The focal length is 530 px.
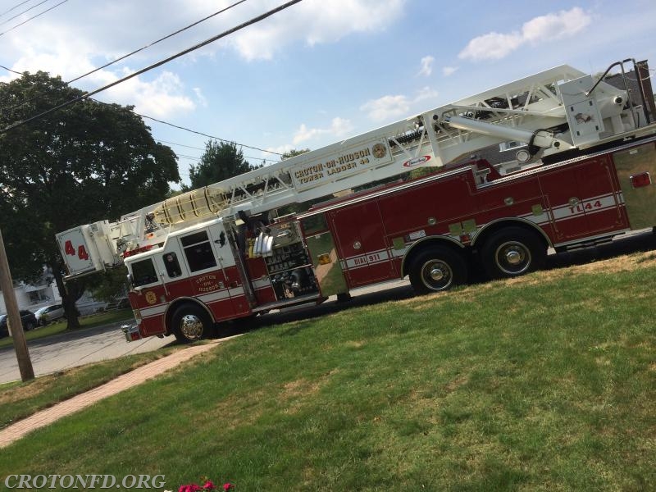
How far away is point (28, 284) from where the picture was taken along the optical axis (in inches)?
1060

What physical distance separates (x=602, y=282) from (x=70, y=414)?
7.93 m

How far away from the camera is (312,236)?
11.0 m

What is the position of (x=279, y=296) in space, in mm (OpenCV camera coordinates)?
(-1071, 1107, 11680)

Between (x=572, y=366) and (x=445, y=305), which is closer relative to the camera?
(x=572, y=366)

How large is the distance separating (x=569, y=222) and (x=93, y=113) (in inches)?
883

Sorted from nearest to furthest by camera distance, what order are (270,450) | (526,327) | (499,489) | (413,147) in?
(499,489)
(270,450)
(526,327)
(413,147)

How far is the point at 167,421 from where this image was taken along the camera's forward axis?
621 cm

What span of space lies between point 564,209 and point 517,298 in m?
2.67

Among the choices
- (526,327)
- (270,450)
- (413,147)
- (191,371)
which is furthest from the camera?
(413,147)

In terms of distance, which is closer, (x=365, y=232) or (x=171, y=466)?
(x=171, y=466)

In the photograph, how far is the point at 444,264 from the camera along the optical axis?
10.2m

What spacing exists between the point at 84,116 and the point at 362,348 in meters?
22.0

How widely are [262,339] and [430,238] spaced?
3.70 m

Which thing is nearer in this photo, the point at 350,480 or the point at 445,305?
the point at 350,480

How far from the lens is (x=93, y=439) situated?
6219 mm

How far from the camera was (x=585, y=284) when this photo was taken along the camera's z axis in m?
7.48

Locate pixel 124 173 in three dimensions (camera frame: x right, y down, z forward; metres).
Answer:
(-9.87, -3.51, 25.77)

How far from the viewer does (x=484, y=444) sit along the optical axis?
3775mm

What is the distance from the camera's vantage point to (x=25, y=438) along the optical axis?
7164mm

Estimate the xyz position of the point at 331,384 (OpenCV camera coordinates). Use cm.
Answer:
(4, 156, 598)

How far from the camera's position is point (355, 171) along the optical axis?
1098cm

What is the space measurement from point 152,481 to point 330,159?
7791 millimetres
